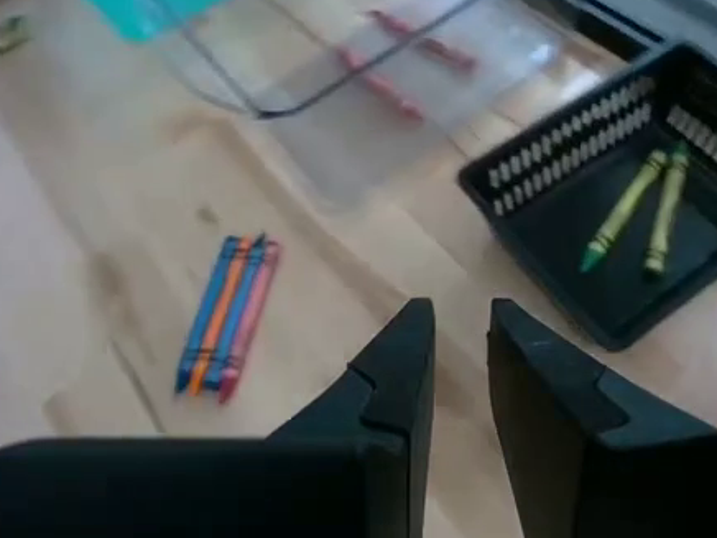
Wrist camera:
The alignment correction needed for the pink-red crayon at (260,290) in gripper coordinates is 4 inches to the left and 3 inches down.
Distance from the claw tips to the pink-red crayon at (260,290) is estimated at 8 inches.
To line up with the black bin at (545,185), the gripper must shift right.
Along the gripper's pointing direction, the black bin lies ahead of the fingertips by 8 inches.
